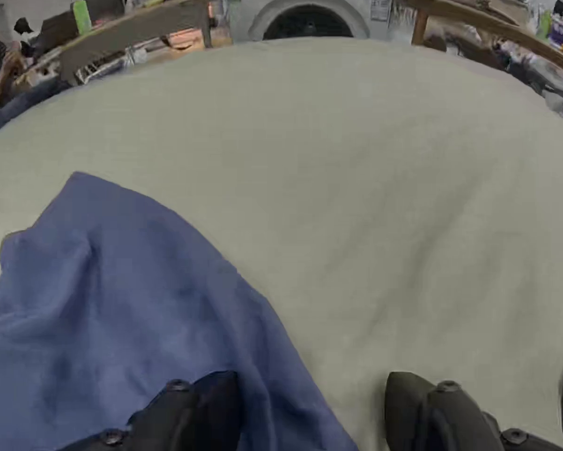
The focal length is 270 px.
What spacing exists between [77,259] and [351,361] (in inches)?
6.30

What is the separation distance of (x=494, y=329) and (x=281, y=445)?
0.117 metres

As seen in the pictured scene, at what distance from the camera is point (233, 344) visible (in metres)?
0.103

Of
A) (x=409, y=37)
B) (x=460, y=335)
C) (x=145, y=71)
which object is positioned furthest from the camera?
(x=409, y=37)

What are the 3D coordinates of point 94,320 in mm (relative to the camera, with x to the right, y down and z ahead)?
(-102, 47, 115)

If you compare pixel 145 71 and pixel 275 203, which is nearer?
pixel 275 203

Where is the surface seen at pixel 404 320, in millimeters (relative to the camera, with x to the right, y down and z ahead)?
(57, 44, 110)

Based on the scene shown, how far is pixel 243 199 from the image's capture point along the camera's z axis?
171 mm

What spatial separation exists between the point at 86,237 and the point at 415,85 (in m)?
0.416

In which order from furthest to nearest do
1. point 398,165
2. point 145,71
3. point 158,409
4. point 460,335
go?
point 145,71
point 398,165
point 460,335
point 158,409

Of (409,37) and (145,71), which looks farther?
(409,37)

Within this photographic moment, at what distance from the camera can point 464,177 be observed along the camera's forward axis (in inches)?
6.85

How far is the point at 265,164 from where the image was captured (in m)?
0.194

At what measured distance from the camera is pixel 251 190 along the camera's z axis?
176mm

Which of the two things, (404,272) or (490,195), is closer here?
(404,272)

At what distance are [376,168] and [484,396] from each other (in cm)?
15.9

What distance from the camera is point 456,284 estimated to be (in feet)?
0.386

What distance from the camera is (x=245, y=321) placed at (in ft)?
0.354

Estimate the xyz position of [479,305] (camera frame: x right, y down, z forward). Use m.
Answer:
(0.103, 0.039, 0.108)

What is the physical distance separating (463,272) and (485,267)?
1.7cm

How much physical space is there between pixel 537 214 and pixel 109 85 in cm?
80.8

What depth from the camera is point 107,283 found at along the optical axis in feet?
0.414

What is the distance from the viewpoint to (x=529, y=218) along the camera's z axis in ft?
0.471
